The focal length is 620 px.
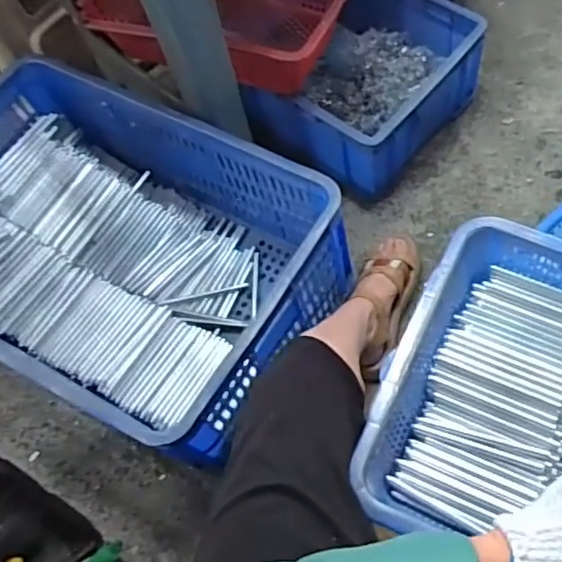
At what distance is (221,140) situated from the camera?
3.163 ft

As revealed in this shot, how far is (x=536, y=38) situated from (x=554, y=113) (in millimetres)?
209

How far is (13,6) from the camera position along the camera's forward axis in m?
1.243

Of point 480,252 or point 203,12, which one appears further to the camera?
point 203,12

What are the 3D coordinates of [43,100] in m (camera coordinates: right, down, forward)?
(-0.389, -0.304, 1.150)

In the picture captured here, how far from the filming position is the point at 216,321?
105.6cm

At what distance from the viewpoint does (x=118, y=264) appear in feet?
3.560

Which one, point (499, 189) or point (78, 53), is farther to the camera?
point (78, 53)

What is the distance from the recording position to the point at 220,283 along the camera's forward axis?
3.563 feet

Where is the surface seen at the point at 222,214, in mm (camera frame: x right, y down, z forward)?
(-98, -121, 1184)

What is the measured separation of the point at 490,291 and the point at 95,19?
2.616 feet

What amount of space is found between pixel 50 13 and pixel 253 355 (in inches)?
35.56

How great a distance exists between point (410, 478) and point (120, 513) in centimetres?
52.3

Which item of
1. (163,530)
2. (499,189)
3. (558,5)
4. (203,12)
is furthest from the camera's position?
(558,5)

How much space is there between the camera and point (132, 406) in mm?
937

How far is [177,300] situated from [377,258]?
34.0 centimetres

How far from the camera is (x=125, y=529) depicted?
955 millimetres

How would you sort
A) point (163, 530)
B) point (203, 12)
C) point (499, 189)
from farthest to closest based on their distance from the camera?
point (499, 189) > point (163, 530) > point (203, 12)

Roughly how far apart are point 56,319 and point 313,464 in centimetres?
63.7

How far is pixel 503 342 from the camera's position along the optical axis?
67.2 centimetres

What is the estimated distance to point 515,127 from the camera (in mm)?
1179

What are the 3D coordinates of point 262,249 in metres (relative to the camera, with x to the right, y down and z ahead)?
(-0.025, -0.053, 1.117)

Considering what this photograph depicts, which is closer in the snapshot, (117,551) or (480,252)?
(480,252)
